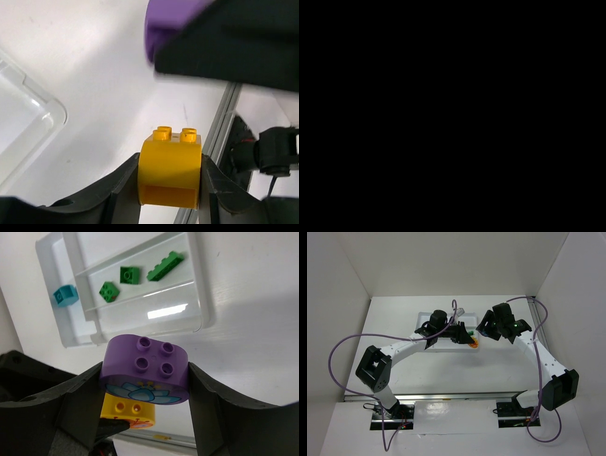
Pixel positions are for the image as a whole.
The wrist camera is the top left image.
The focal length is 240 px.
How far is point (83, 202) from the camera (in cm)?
7.5
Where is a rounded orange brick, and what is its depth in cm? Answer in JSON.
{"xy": [170, 174], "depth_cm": 12.3}
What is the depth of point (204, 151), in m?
0.474
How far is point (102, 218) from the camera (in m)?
0.074
